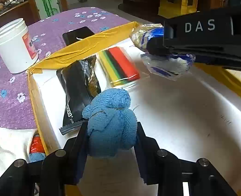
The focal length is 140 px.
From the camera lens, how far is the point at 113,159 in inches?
5.68

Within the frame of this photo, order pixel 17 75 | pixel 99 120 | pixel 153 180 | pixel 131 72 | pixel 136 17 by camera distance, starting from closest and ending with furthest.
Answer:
1. pixel 153 180
2. pixel 99 120
3. pixel 131 72
4. pixel 17 75
5. pixel 136 17

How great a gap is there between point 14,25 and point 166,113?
0.31m

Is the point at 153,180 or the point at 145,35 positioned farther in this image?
the point at 145,35

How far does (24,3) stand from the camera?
0.71m

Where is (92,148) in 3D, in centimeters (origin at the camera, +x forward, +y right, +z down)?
(9.4, -1.9, 3.5)

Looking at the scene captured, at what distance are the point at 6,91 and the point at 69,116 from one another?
0.19 meters

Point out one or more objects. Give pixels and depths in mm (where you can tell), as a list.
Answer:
- box [37,99]
- blue cloth ball [111,122]: 97 mm

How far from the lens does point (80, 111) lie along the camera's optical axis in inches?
5.74

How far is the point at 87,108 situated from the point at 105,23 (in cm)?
34.8

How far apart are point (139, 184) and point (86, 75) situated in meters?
0.14

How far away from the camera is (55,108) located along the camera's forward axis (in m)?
0.19

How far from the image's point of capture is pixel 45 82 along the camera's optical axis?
22.7 cm

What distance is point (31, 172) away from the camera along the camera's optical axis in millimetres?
62

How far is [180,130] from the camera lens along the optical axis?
0.516ft

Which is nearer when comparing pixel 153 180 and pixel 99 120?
pixel 153 180

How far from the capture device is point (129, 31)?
10.78 inches

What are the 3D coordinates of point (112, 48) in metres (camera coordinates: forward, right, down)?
(0.240, -0.013, -0.086)
